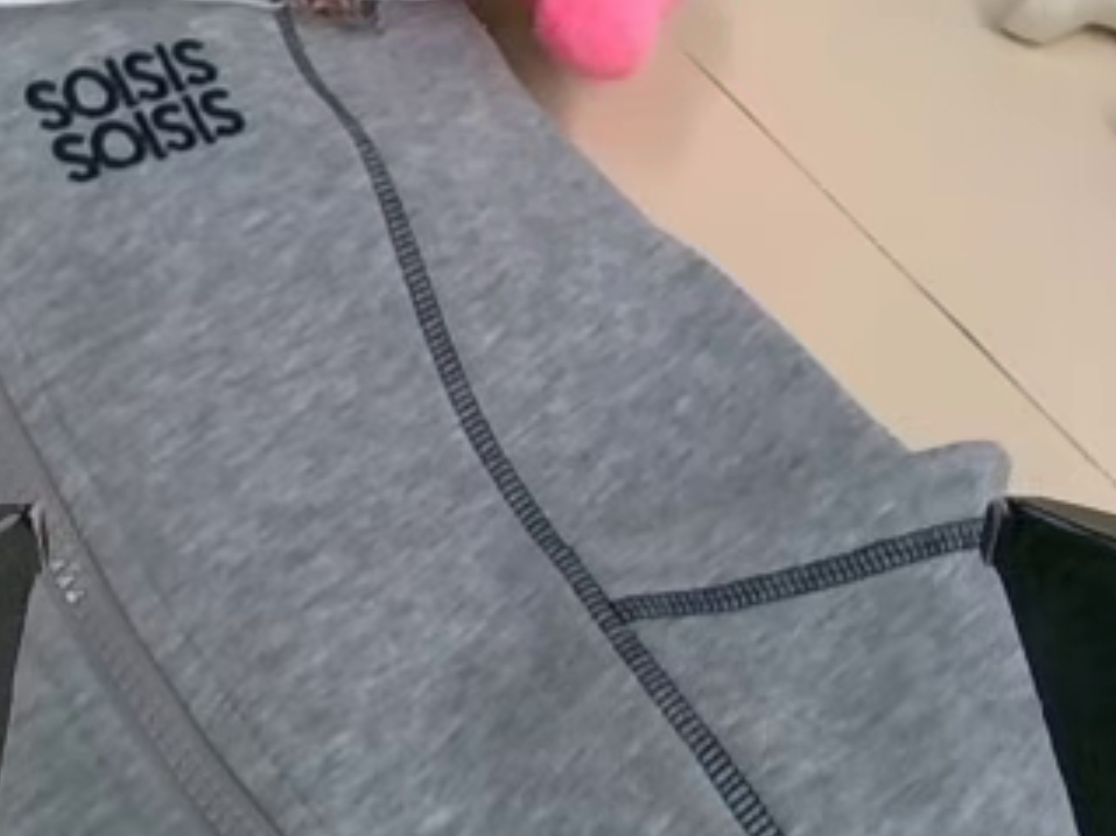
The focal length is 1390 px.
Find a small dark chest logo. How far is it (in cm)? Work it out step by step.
Position in the image: (131, 127)
Edges: (51, 136), (217, 80)
Size in pixels = √((217 − 51)² + (136 − 80)²) = 175 px
Physical size ≈ 3.9 cm
Distance = focal length × physical size ÷ size in pixels = 1390 × 3.9 ÷ 175 = 31.0 cm
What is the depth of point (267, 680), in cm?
24.8
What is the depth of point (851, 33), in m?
0.442
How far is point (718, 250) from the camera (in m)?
0.367
